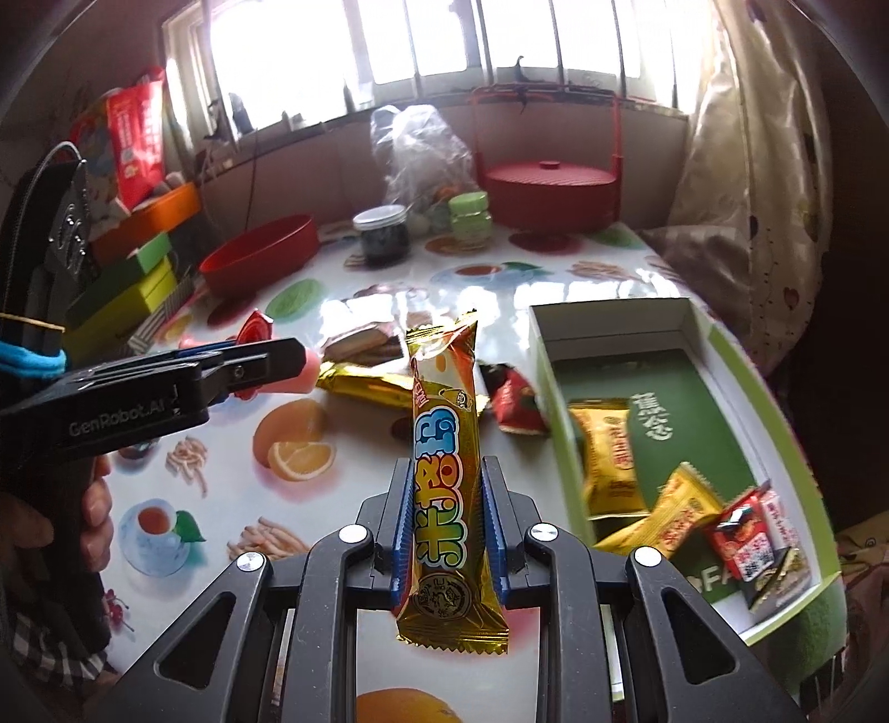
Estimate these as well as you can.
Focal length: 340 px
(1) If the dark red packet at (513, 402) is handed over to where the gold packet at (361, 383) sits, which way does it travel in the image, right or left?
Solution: left
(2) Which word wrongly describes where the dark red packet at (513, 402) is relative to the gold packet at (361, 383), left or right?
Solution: left
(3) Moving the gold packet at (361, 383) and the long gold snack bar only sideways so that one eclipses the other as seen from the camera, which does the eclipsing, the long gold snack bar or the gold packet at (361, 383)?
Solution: the long gold snack bar
